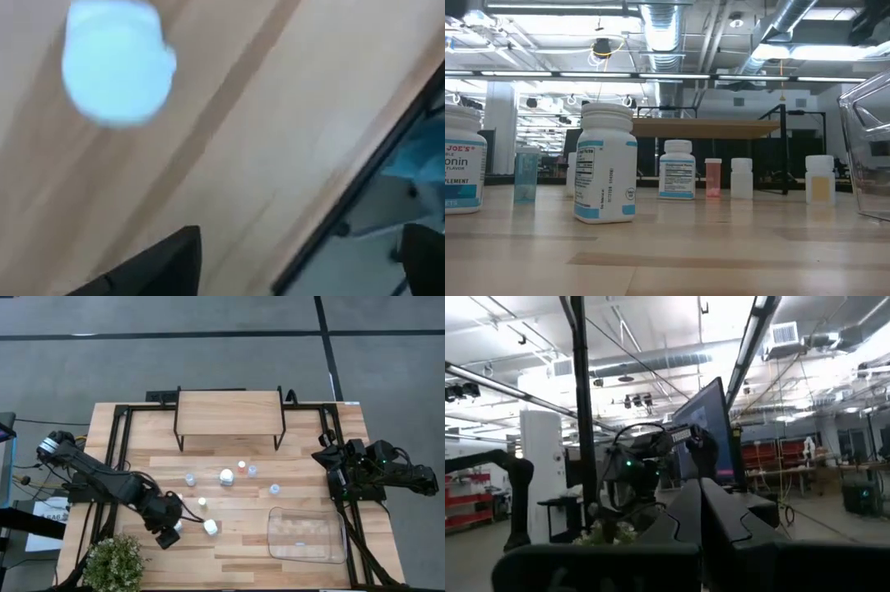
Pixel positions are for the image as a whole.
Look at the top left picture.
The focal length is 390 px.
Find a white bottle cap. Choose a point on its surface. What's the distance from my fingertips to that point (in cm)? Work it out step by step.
Where the fingertips would meet: pixel (302, 244), depth ≈ 11.0 cm
White bottle cap: pixel (119, 58), depth ≈ 14.5 cm
Forward = object depth − fingertip depth = 14.5 − 11.0 = 3.5 cm
Right of the fingertips ≈ -6.5 cm
Down from the fingertips ≈ -6.3 cm
Total distance = √(forward² + right² + down²) = √(3.5² + (-6.5)² + (-6.3)²) = 9.7 cm
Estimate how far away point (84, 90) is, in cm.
14.5
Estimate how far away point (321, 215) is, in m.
0.343
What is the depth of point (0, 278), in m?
0.250
